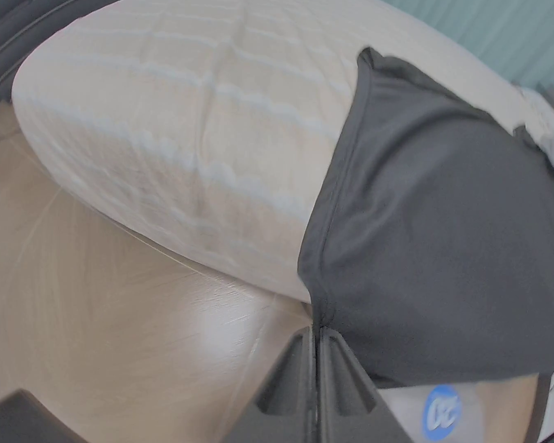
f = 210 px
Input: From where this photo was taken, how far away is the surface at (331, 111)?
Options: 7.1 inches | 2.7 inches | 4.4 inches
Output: 7.1 inches
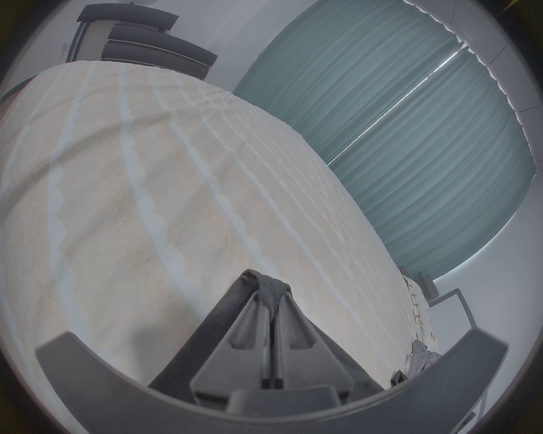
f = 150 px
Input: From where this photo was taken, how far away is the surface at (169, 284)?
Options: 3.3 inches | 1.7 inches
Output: 3.3 inches
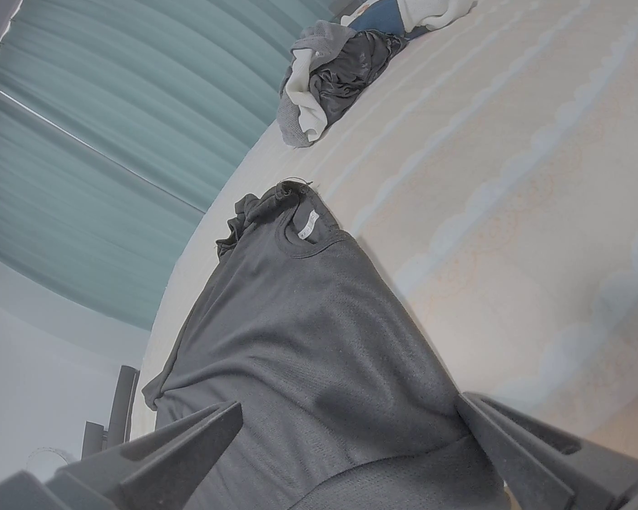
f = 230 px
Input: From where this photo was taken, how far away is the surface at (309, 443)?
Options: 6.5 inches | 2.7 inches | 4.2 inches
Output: 4.2 inches
